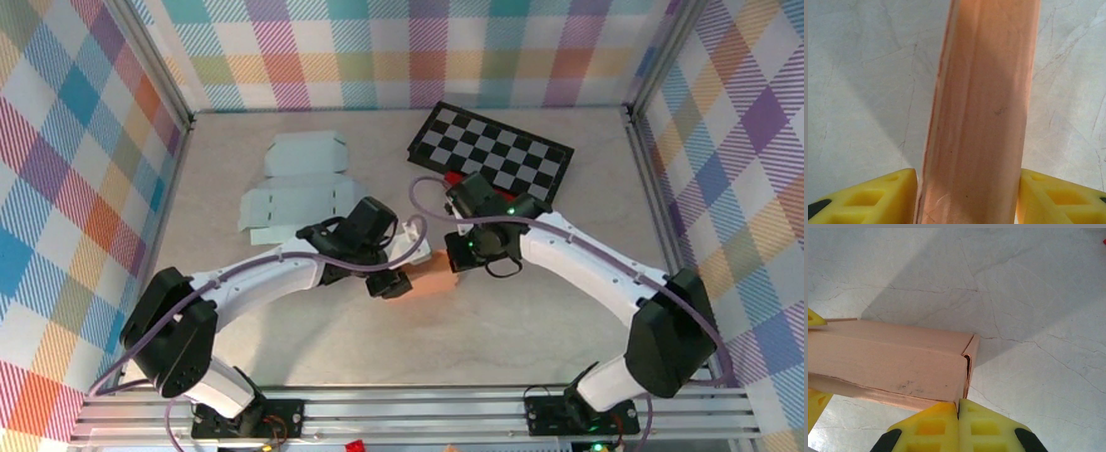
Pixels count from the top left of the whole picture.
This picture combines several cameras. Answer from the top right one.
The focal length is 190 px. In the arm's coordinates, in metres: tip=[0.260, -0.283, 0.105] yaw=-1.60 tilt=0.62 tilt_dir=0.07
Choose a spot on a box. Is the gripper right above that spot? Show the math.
Box: pixel (980, 111)
Spot straight below the gripper: (964, 179)
Error right in the picture ≈ 0.008 m
Error up in the picture ≈ 0.030 m
Picture right, in the arm's axes = (cos(yaw), sin(yaw)) = (cos(-1.60), sin(-1.60)) = (-0.029, -1.000)
Picture up, in the arm's axes = (-sin(yaw), cos(yaw)) = (1.000, -0.029)
Move = error right · picture right + error up · picture up = 0.008 · (-0.029, -1.000) + 0.030 · (1.000, -0.029) = (0.030, -0.009) m
New position = tip + move = (0.260, -0.283) + (0.030, -0.009) = (0.290, -0.292) m
Length of the move = √(0.030² + (-0.009)²) = 0.031 m
Lined up (within 0.02 m)? 0.031 ≥ 0.02, so no
